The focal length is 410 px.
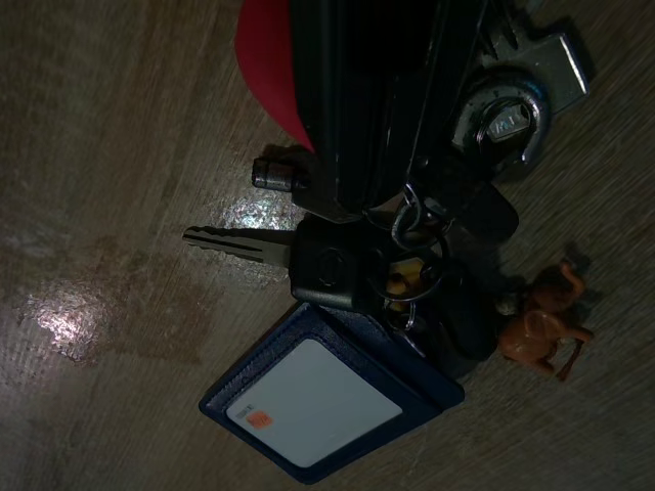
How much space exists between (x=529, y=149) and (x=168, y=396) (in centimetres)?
18.3

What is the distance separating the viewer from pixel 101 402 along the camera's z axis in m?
0.204

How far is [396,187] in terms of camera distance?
84 mm

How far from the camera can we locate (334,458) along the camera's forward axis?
0.183m

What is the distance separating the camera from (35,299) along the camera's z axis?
17.4cm

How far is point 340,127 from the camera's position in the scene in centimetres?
6.9

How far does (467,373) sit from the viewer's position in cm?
15.8

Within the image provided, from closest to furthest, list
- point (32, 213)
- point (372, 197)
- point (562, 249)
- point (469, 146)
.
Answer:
point (372, 197), point (469, 146), point (562, 249), point (32, 213)

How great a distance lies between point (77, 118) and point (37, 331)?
0.366 feet

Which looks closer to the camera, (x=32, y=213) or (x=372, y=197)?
(x=372, y=197)

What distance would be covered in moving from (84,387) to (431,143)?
0.206 meters

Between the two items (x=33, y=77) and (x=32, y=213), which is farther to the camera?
(x=32, y=213)

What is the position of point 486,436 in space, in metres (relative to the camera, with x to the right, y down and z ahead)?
(0.068, 0.079, 0.173)

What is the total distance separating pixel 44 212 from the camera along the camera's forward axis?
14.9 centimetres

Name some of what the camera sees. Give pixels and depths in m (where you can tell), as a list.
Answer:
- silver key (234, 242): 0.139 m
- card holder (328, 393): 0.160 m
- key ring (408, 219)

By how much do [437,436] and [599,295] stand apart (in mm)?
91

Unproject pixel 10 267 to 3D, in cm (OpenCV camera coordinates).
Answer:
(-13.3, 0.6, 16.6)

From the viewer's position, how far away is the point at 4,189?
5.80 inches
